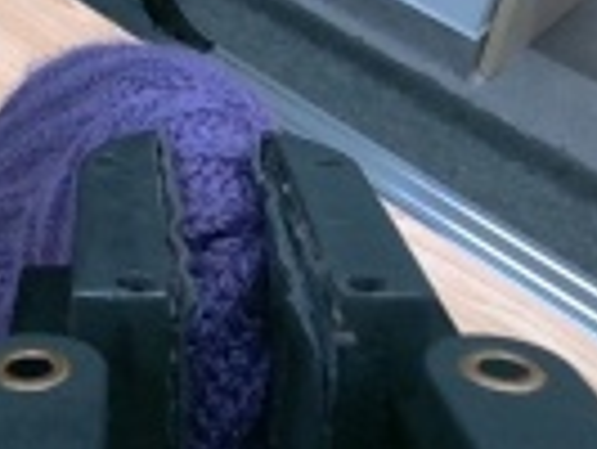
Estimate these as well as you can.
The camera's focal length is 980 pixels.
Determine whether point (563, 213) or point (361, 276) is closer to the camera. point (361, 276)
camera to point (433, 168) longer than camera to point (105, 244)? yes
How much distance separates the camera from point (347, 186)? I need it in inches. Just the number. 3.8
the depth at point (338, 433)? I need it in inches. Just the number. 3.2
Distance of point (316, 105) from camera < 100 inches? yes
